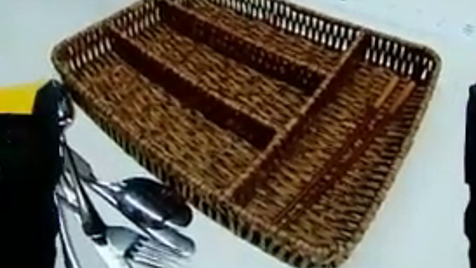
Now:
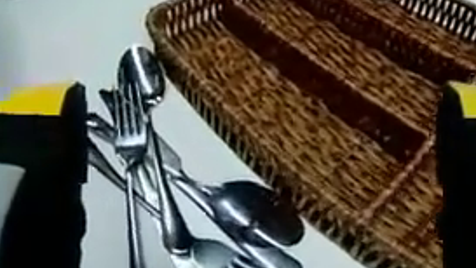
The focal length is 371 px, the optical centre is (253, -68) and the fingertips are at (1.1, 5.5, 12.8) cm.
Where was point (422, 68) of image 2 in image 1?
[285, 77]
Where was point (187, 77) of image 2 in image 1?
[86, 100]
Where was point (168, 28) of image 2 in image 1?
[71, 61]
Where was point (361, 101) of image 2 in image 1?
[226, 108]
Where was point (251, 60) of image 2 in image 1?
[141, 82]
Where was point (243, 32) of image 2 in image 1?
[132, 59]
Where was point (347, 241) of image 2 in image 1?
[224, 220]
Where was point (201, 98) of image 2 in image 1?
[100, 116]
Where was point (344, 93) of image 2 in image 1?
[211, 103]
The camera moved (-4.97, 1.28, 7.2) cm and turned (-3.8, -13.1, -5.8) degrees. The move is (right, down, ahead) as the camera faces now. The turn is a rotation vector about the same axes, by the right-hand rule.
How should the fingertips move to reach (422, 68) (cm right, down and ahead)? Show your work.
Match in image 1: (285, 77)
Lens distortion: too large to triangulate
Depth ~ 29.6 cm
Right of the camera ~ 15.4 cm
Down from the camera ~ 12.4 cm
Offset = (right, down, depth) - fingertips = (15.4, 12.4, 29.6) - (1.1, 5.5, 12.8) = (14.3, 6.9, 16.8) cm
Would closing now pinch that exact spot? no
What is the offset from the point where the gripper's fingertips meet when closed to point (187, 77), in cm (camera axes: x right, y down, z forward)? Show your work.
Match in image 1: (86, 100)
Lens distortion: too large to triangulate
Depth ~ 27.3 cm
Right of the camera ~ -5.2 cm
Down from the camera ~ 11.4 cm
Offset = (right, down, depth) - fingertips = (-5.2, 11.4, 27.3) - (1.1, 5.5, 12.8) = (-6.3, 5.9, 14.5) cm
Would closing now pinch that exact spot? no
